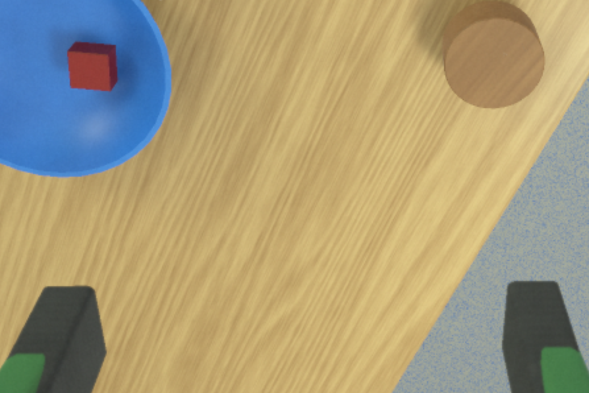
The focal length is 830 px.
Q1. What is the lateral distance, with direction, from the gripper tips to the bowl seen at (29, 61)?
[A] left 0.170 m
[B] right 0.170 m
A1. [A]

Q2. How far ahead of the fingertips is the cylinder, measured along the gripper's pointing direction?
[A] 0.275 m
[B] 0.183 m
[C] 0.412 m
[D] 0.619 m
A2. [A]

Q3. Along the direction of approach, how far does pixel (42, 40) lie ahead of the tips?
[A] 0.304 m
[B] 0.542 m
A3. [A]

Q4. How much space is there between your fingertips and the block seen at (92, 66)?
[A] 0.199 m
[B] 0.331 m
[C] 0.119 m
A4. [B]

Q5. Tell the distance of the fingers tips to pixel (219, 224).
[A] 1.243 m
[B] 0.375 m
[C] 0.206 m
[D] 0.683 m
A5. [B]

